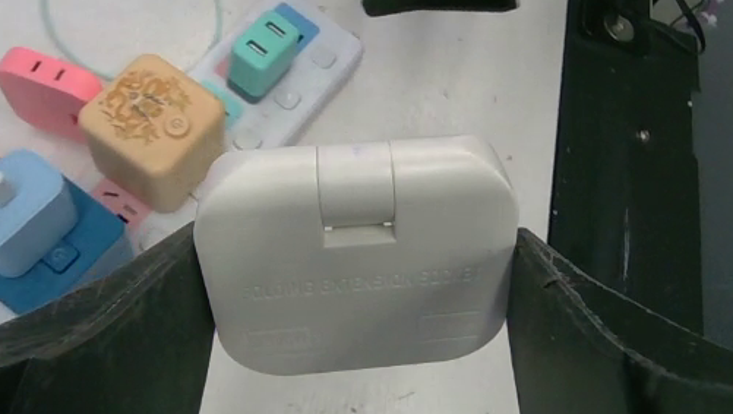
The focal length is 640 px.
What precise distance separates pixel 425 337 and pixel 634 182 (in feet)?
1.38

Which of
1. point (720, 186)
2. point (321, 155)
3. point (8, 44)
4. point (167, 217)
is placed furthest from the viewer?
point (720, 186)

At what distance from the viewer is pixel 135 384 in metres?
0.10

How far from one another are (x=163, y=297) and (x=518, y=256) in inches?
2.68

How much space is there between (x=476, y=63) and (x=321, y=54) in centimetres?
14.1

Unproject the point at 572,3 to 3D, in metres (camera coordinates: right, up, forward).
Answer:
(0.187, 0.184, 0.555)

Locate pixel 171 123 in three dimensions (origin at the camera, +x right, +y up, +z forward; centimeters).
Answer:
(-9.9, 4.3, 32.3)

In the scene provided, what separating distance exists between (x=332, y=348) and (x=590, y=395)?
0.221ft

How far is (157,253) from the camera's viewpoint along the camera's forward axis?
0.12 m

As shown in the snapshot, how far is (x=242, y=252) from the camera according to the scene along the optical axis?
12.4 centimetres

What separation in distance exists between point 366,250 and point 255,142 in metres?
0.28

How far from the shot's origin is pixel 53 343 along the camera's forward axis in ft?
0.26

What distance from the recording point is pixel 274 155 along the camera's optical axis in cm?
12.2

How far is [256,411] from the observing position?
378mm

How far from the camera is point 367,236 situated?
12.5cm

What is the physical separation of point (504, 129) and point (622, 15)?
184mm

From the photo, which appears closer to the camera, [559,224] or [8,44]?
[8,44]

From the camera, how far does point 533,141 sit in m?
0.49

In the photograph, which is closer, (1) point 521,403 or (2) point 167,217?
(1) point 521,403

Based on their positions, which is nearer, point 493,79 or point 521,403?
point 521,403

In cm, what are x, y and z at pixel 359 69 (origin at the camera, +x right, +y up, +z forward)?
(-0.5, 10.4, 47.2)

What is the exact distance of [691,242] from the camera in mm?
500

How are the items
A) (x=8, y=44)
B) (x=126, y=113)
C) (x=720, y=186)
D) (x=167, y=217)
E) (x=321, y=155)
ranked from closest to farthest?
(x=321, y=155)
(x=126, y=113)
(x=167, y=217)
(x=8, y=44)
(x=720, y=186)
